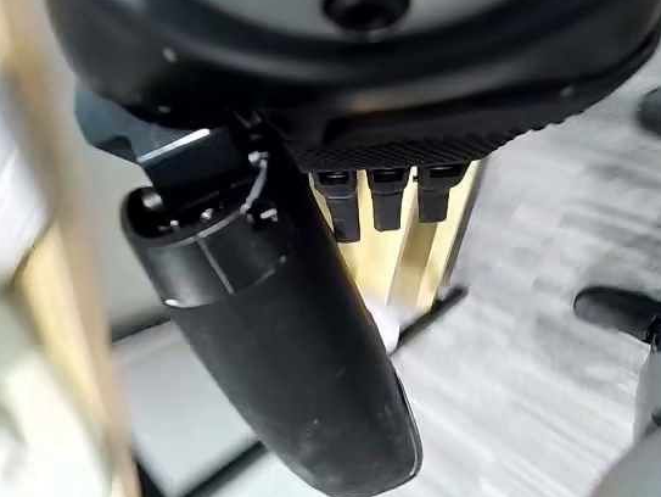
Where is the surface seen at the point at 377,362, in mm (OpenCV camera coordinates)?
(9, 23, 72)

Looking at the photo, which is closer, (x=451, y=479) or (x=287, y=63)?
(x=287, y=63)

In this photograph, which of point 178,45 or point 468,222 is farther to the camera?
point 468,222

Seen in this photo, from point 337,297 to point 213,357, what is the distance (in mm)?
23

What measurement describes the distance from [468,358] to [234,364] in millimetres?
835

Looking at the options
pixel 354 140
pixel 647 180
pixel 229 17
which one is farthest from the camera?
pixel 647 180

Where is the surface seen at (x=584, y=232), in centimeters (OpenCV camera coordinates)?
(42.8, -2.8, 60.4)

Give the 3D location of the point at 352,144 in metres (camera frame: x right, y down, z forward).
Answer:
(0.004, -0.019, 0.066)

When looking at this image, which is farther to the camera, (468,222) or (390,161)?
(468,222)

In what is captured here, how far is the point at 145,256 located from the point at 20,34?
0.160 m

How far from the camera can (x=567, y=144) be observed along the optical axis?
0.597 metres

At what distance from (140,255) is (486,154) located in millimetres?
67

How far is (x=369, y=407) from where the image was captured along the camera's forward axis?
2.82 inches

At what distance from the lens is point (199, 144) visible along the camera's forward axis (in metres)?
0.052

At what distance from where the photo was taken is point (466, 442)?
2.775 ft

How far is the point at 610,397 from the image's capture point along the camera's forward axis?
0.627 meters

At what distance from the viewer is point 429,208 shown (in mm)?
155

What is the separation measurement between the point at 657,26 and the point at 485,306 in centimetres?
76.4

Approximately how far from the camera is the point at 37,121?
0.157 meters

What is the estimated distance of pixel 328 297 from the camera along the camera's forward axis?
6.2 centimetres

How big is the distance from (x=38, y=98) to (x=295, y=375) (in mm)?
169

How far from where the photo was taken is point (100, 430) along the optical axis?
0.245 metres

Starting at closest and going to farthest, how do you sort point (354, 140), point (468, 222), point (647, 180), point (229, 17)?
point (229, 17) → point (354, 140) → point (647, 180) → point (468, 222)
